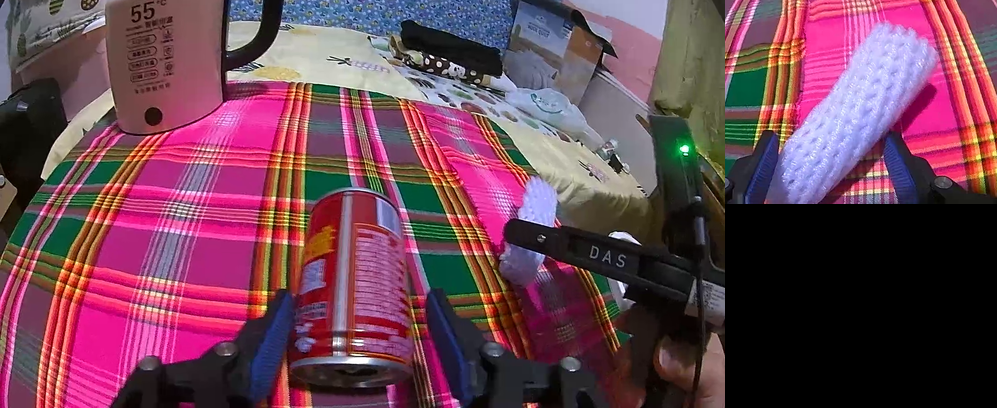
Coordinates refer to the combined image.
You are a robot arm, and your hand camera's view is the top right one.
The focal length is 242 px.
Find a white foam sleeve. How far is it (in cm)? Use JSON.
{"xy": [854, 118], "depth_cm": 11.1}
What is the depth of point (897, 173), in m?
0.094
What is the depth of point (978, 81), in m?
0.128
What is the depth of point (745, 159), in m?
0.092
